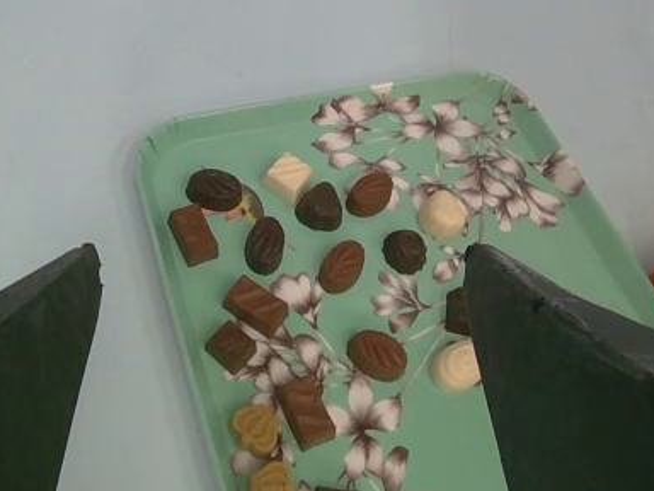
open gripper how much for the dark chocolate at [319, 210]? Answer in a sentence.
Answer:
The physical width of the dark chocolate at [319, 210] comes out to 2.7 cm.
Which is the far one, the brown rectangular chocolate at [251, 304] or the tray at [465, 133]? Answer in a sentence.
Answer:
Between the brown rectangular chocolate at [251, 304] and the tray at [465, 133], the one lying at greater depth is the tray.
